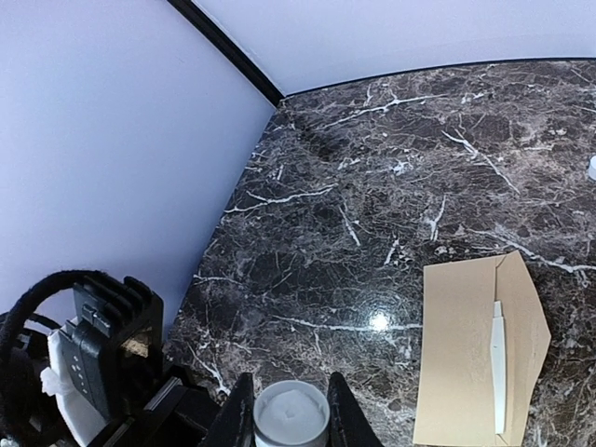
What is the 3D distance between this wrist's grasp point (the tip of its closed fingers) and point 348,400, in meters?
0.026

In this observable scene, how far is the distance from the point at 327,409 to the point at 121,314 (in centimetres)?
6.8

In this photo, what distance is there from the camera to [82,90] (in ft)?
1.625

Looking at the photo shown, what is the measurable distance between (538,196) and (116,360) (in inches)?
17.56

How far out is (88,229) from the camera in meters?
0.533

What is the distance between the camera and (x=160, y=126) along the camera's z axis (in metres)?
0.629

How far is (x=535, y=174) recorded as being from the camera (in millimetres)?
332

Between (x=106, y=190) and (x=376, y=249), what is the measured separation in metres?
0.507

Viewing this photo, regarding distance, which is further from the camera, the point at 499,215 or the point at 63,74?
the point at 63,74

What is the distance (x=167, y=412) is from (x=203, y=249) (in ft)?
2.035

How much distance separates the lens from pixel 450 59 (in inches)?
20.02

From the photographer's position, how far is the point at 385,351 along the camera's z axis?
0.360m

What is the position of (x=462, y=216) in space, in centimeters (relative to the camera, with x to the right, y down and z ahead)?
(22.8, -1.0, 37.9)

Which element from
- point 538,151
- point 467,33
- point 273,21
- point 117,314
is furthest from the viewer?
point 273,21

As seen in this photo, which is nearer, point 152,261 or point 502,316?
point 502,316

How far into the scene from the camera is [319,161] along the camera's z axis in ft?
1.971

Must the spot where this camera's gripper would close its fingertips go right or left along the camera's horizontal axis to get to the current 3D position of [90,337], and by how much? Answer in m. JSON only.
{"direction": "left", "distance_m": 0.060}

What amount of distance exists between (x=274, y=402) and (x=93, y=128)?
63.1cm

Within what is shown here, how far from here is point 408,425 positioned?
29.6 cm

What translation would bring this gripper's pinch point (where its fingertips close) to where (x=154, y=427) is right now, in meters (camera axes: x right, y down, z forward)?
(-0.064, 0.043, 0.026)

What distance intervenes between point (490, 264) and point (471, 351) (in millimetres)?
105

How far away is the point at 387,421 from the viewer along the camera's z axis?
31.2 cm

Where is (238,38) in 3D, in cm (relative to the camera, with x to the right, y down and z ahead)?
(-12.6, -46.4, 70.2)

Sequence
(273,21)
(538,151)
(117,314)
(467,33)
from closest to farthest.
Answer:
(117,314), (538,151), (467,33), (273,21)

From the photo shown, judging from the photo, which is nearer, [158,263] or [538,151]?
[538,151]

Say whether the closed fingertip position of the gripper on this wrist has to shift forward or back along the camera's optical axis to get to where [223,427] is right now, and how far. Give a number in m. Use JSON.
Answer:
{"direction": "back", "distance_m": 0.032}

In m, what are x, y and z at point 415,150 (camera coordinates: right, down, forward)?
(0.202, -0.118, 0.474)
